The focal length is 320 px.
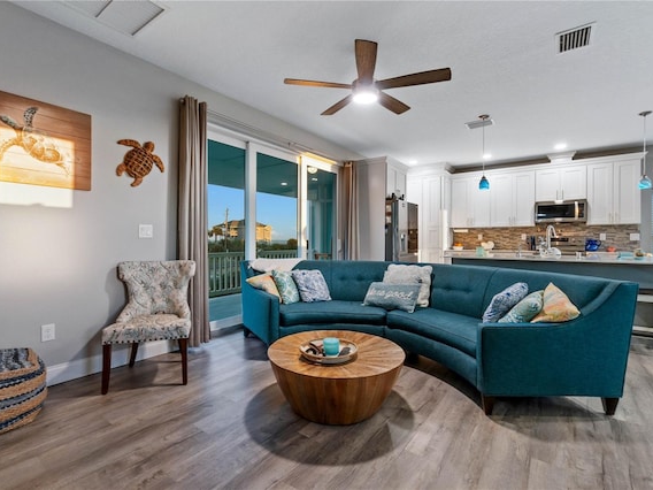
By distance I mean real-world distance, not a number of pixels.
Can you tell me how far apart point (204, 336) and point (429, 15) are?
358 centimetres

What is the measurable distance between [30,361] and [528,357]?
3245 mm

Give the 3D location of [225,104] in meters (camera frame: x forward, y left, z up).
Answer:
(3.87, 1.20, 1.68)

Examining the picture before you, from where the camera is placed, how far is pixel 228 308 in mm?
4683

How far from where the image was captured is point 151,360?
308 cm

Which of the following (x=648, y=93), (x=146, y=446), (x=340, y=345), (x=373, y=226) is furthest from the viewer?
(x=373, y=226)

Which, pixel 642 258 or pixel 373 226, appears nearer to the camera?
pixel 642 258

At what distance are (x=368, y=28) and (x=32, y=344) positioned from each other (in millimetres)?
3588

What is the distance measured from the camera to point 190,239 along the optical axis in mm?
3343

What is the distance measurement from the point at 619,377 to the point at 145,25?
4222mm

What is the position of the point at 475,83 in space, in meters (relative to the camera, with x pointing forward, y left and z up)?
(3.46, -1.59, 1.73)

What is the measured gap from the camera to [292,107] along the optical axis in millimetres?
4172

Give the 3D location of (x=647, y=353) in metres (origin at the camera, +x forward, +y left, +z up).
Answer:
(3.30, -3.28, -1.11)

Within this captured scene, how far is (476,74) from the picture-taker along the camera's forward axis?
129 inches

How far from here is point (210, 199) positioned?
12.9 feet

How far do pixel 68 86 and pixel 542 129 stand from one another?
5.80 metres

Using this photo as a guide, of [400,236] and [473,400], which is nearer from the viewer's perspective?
[473,400]

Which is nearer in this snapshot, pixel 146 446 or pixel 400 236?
pixel 146 446

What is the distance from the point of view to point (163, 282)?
3.06 m

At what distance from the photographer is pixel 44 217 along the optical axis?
8.28 ft

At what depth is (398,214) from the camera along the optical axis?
5.76 meters

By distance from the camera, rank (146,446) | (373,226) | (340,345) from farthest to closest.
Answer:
(373,226), (340,345), (146,446)

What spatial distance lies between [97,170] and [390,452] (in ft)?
10.2
